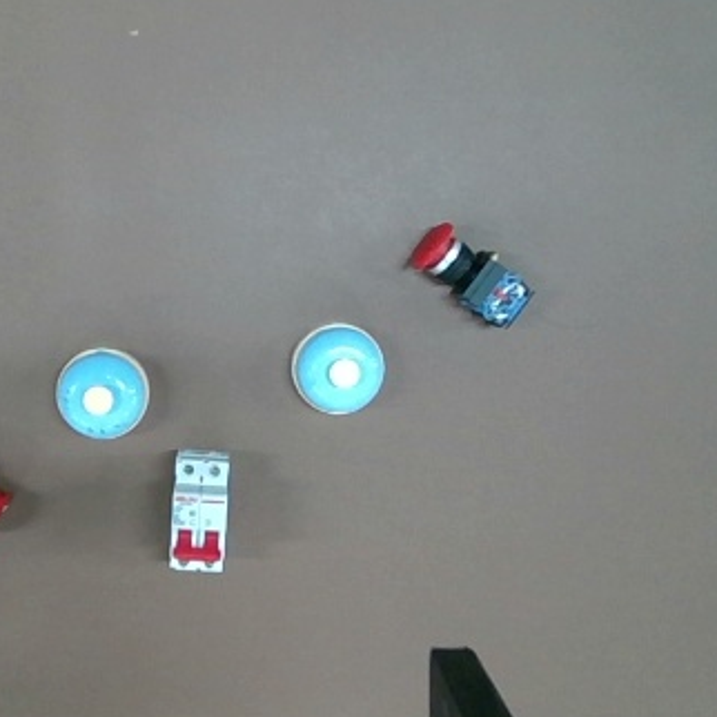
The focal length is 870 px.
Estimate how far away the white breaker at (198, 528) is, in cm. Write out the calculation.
True span ~ 7.9 cm
Edges: (195, 571), (204, 451)
Span in pixels = sqrt((204 - 195)**2 + (571 - 451)**2) = 120 px
Distance from the camera = focal length * true span / span in pixels = 870 * 7.9 / 120 = 57.3 cm
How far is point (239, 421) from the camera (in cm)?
61.6
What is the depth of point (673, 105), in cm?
59.4
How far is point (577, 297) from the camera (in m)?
0.609
